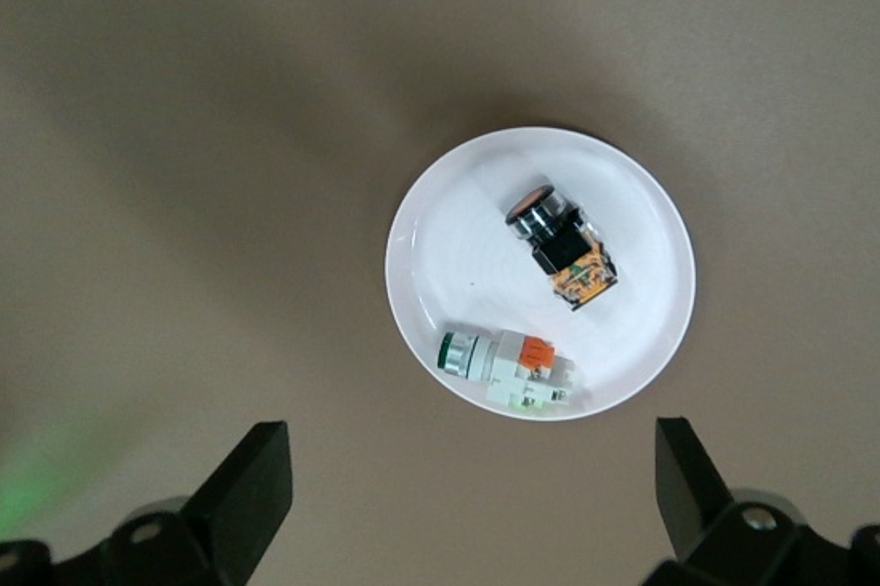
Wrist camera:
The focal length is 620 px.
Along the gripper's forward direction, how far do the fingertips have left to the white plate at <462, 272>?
Approx. 22.6 cm.
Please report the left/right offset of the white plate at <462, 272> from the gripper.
1.9 cm left.
